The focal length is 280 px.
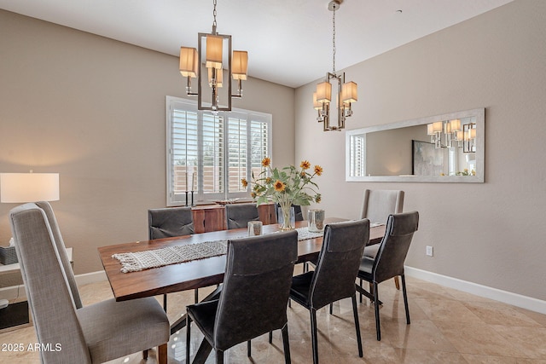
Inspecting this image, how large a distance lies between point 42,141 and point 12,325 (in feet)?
5.85

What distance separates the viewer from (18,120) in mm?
2861

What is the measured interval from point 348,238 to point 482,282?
7.15ft

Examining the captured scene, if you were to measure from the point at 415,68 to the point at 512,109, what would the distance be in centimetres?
118

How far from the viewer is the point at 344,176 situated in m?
4.36

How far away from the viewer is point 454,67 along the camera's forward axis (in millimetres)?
3098

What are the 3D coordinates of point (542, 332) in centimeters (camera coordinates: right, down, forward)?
(216, 121, 223)

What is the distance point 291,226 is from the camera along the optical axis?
8.23ft

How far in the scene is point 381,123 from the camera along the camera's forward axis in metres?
3.83

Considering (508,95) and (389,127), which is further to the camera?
(389,127)

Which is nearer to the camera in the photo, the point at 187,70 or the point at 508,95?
the point at 187,70

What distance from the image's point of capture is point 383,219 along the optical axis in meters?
3.10

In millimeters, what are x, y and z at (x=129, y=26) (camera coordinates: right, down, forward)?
(-1602, -1730, 3098)

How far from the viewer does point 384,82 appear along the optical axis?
3797mm

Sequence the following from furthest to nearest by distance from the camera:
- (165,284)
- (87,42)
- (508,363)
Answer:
(87,42) > (508,363) > (165,284)

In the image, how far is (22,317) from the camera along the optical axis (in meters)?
2.40

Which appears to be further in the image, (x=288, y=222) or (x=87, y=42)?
(x=87, y=42)

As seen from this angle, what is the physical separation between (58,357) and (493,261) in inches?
140

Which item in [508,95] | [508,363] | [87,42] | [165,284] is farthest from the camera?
[87,42]

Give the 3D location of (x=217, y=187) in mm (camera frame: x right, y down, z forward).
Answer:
(-852, 91, 4238)

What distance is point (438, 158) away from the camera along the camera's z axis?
3.23 m

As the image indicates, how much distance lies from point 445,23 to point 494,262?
260 cm

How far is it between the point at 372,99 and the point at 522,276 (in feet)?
8.63
